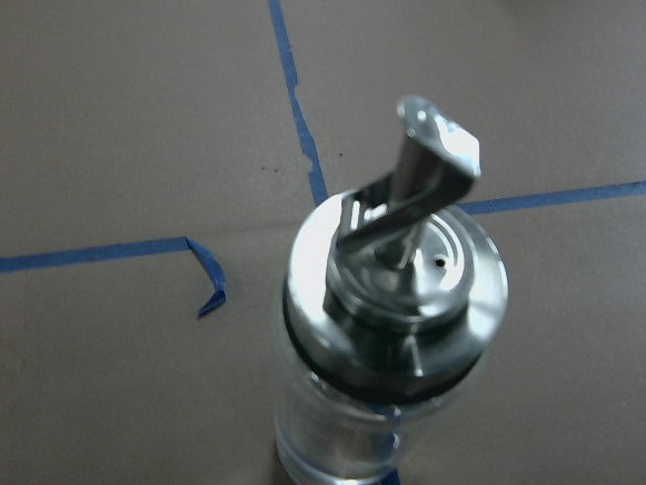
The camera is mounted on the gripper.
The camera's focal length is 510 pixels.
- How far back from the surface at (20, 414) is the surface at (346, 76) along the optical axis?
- 154 millimeters
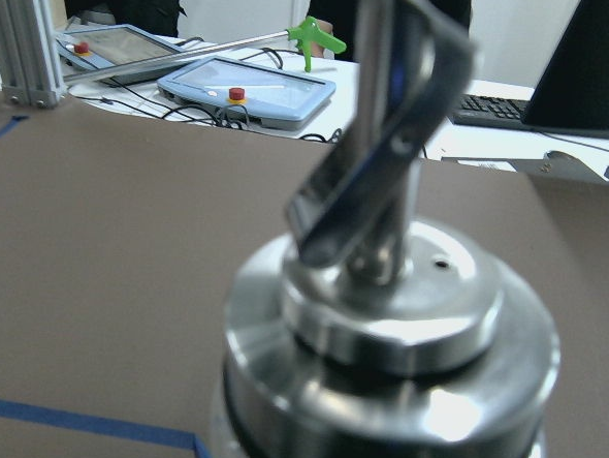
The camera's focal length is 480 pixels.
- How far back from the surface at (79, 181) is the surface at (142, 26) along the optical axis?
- 834 millimeters
